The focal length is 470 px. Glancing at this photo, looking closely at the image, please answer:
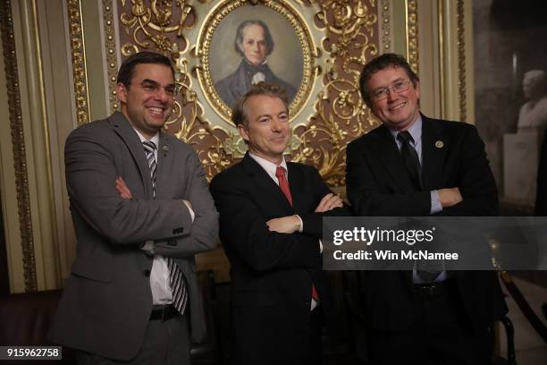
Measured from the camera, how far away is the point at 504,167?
346 centimetres

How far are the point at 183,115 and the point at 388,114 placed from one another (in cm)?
159

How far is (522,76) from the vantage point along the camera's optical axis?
3410 millimetres

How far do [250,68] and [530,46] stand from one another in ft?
6.73

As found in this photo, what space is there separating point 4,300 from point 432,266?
218cm

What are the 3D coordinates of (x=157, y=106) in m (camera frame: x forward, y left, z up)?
(1.90, 0.47, 0.31)

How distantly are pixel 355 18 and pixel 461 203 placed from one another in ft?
6.47

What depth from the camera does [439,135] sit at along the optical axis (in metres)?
2.03

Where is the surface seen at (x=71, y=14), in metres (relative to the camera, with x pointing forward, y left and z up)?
(2.91, 1.27, 1.05)

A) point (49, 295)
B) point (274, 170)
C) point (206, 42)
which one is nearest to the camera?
point (274, 170)

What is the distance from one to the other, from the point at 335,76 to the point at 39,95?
77.4 inches

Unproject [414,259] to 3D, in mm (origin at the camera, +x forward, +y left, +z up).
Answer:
(1848, -559, -307)

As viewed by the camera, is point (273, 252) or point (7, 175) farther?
point (7, 175)

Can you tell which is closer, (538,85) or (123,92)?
(123,92)

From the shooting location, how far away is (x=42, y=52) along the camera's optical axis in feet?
9.42

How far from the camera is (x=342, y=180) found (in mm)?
3389

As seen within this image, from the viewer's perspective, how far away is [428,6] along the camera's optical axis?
348 cm

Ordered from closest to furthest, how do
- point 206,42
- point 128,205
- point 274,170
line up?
point 128,205
point 274,170
point 206,42

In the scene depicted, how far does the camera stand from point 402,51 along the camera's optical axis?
347 centimetres

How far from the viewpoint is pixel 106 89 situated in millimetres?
3004

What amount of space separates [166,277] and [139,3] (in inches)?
78.5

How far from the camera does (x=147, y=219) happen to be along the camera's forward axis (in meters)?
1.69

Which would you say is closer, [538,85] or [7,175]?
[7,175]
